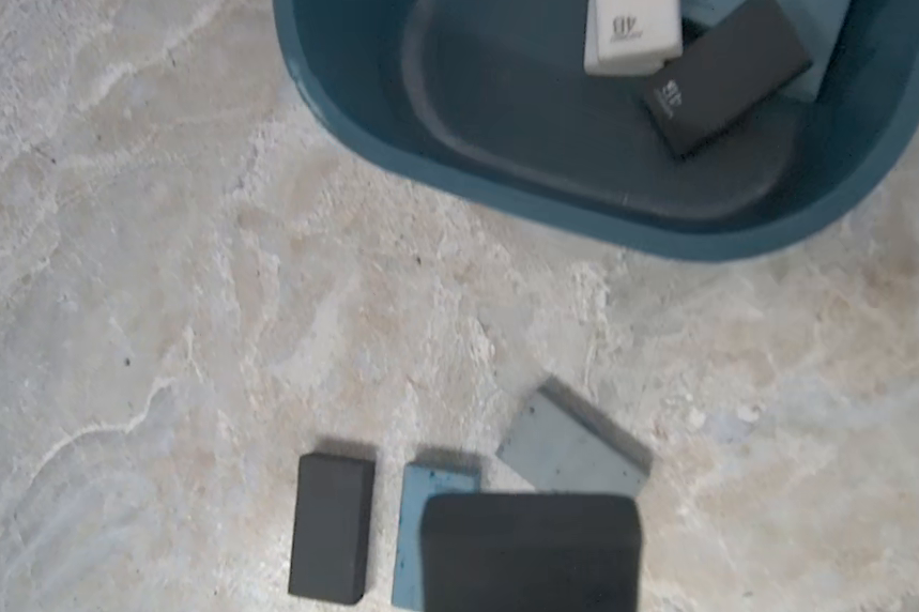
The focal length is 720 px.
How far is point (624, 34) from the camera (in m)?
0.212
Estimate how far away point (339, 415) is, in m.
0.253
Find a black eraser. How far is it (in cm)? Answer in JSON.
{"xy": [743, 61], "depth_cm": 20.8}
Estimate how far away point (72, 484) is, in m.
0.272
